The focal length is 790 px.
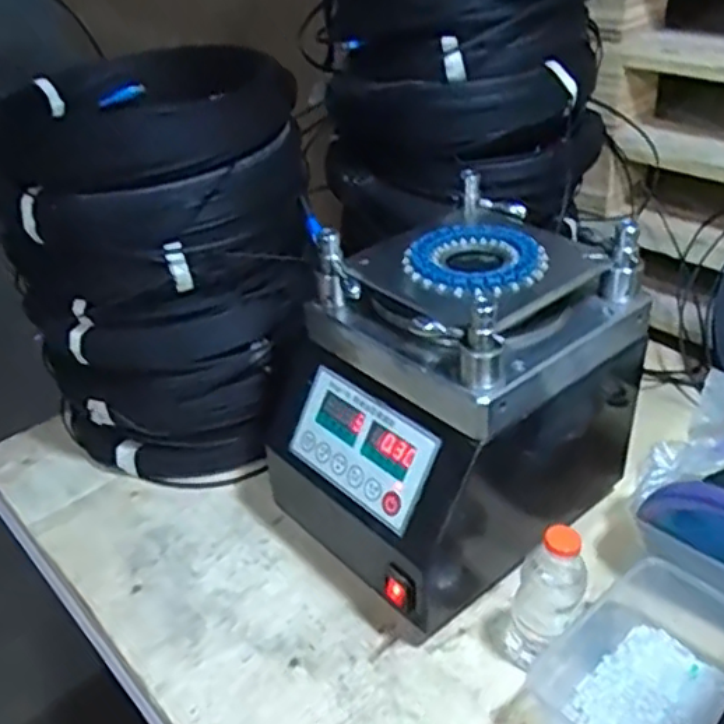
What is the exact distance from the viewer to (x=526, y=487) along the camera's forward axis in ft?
2.76

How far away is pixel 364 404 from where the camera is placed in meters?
0.68

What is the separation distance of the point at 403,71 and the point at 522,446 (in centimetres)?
45.0

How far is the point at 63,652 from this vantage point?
4.776ft

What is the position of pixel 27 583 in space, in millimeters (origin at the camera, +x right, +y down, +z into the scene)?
(-646, 427, 1493)

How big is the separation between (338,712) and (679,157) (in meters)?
0.83

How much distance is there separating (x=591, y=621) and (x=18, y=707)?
118.8cm

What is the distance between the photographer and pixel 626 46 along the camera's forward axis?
1027 millimetres

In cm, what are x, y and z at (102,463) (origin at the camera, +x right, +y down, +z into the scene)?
(-28.9, 11.3, 86.7)

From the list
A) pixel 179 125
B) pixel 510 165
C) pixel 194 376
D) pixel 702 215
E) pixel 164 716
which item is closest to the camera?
pixel 164 716

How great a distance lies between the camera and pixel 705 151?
105.0 cm

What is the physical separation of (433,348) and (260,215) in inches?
8.70

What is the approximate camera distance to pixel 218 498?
32.98 inches

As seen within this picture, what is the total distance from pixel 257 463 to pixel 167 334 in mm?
181

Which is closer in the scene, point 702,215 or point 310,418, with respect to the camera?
point 310,418

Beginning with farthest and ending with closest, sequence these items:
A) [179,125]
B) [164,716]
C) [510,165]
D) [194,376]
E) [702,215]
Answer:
[702,215] → [510,165] → [194,376] → [179,125] → [164,716]

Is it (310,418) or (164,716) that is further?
(310,418)

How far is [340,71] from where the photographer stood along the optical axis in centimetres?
100.6

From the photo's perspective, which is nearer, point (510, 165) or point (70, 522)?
point (70, 522)

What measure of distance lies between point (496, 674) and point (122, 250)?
486 millimetres

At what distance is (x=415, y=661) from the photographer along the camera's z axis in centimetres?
65.9

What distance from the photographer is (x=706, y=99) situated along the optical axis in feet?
4.09

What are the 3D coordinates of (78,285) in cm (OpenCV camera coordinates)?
(-26.9, -7.2, 74.5)
